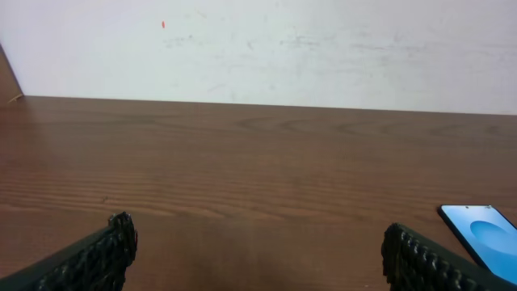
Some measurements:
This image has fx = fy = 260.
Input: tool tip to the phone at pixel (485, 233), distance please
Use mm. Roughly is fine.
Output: 344
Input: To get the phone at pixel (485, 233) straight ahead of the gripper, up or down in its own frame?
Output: down
